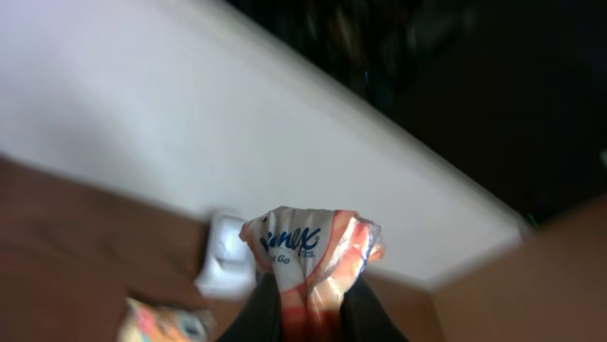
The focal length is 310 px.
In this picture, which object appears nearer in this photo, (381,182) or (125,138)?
(125,138)

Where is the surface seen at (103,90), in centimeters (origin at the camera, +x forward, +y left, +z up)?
(41.4, 27.4, 10.9)

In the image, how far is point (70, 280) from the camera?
0.433m

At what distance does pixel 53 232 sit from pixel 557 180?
45.65 inches

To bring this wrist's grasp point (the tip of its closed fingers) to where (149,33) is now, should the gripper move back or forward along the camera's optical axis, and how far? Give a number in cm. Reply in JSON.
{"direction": "forward", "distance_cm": 27.5}

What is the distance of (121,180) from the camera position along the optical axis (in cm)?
54.0

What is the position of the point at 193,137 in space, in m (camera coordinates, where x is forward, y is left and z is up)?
(0.488, 0.178, 0.054)

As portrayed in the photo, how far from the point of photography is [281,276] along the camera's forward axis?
7.9 centimetres

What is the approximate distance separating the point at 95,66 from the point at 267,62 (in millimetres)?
221

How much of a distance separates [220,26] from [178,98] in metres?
0.120

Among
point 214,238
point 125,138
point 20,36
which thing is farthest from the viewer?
point 214,238

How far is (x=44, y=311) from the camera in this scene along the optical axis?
39.7 centimetres

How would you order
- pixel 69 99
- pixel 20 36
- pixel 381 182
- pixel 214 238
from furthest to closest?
pixel 381 182
pixel 214 238
pixel 69 99
pixel 20 36

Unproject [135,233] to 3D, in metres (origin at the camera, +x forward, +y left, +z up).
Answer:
(0.532, 0.297, -0.107)

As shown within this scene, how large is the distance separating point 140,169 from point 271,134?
0.236 meters

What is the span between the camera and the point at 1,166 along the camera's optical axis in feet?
1.505

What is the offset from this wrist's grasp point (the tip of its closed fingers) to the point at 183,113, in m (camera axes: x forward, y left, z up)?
(0.361, 0.181, 0.119)

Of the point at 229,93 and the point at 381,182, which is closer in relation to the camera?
the point at 229,93

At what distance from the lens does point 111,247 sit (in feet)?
1.620

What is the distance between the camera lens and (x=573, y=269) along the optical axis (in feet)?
2.513

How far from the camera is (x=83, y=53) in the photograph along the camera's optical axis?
1.237ft

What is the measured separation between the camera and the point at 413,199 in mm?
682

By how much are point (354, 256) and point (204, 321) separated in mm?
487

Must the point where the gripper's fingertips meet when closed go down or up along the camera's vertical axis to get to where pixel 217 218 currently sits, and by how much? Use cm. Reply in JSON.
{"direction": "down", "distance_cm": 5.4}

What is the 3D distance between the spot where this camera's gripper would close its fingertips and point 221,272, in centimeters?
47.6

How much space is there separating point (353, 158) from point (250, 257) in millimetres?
267

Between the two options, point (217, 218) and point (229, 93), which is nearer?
point (229, 93)
